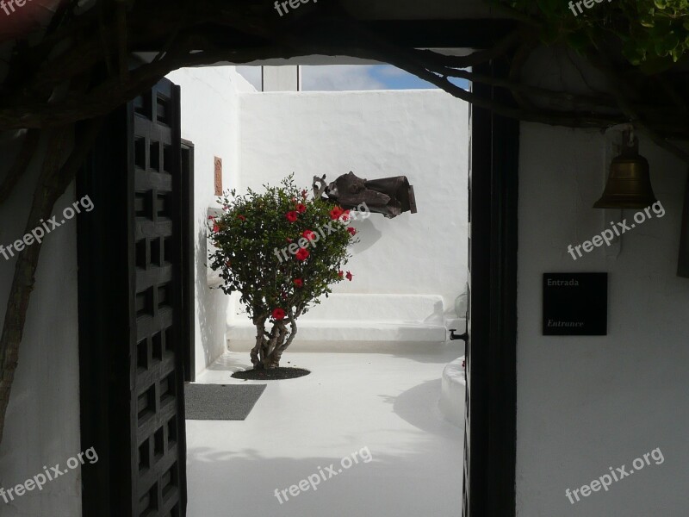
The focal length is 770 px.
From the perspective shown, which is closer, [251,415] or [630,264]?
[630,264]

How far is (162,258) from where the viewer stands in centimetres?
336

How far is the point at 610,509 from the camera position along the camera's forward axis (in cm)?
281

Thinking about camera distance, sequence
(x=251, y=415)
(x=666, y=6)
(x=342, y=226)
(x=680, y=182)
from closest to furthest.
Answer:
(x=666, y=6)
(x=680, y=182)
(x=251, y=415)
(x=342, y=226)

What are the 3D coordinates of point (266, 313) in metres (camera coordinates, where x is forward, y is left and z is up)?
(7.19, 0.73, -0.51)

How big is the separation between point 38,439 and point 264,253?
4215 millimetres

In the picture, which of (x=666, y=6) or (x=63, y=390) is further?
(x=63, y=390)

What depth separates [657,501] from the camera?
2.80 meters

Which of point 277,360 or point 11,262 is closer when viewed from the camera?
point 11,262

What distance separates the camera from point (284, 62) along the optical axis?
2.99 metres

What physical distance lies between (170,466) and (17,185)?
4.68ft

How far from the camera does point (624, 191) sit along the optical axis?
2496 mm

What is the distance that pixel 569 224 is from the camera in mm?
2750

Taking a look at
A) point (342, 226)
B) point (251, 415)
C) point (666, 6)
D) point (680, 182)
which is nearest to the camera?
point (666, 6)

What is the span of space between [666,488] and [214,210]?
5.66 metres

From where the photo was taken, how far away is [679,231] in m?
2.74

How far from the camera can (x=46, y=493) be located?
2893 millimetres

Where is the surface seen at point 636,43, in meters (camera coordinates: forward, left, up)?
(2.05, -0.77, 0.57)

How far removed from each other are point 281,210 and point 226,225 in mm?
534

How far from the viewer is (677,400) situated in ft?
9.09

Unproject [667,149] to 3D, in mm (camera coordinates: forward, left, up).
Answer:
(2510, -1048, 354)

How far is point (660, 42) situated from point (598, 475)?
1.59 meters

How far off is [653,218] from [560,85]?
578 millimetres
